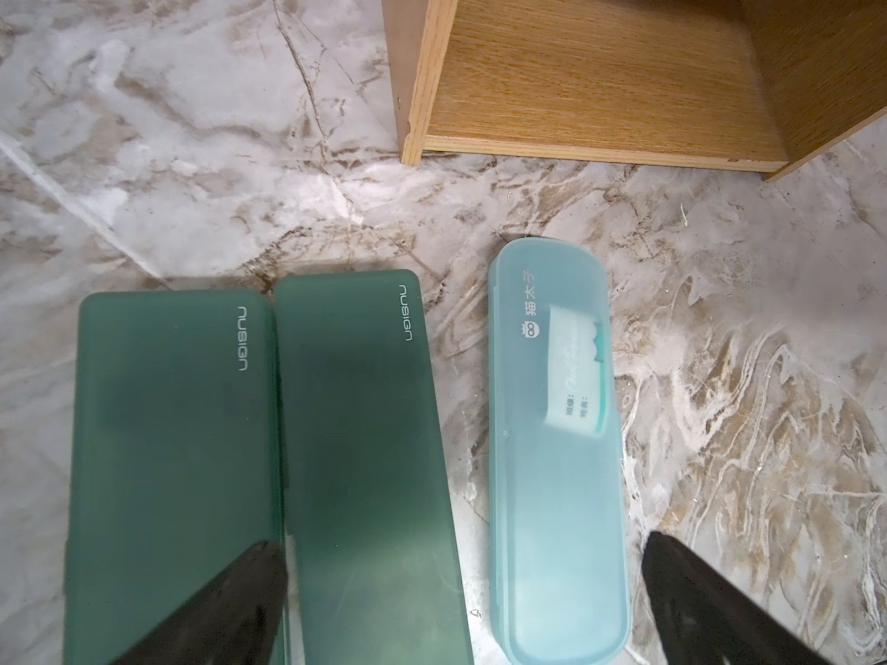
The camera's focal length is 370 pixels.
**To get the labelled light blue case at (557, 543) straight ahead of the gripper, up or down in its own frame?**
down

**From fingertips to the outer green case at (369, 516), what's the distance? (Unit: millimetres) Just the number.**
82

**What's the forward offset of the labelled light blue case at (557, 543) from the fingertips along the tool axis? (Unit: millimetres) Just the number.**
67

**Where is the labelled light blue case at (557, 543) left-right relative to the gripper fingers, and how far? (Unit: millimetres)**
right: 48

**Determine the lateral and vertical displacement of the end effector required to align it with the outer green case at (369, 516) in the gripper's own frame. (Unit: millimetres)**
left: 42, then down: 48

